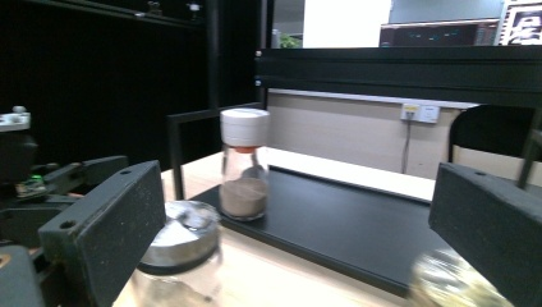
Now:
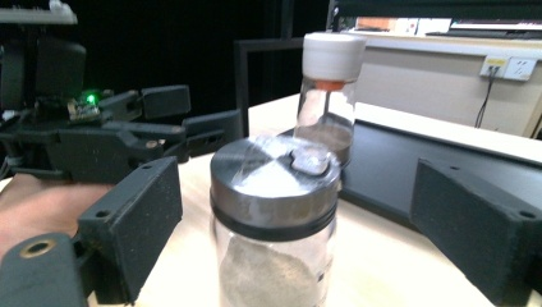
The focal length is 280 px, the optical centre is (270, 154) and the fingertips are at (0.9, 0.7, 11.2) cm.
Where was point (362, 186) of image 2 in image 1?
[276, 228]
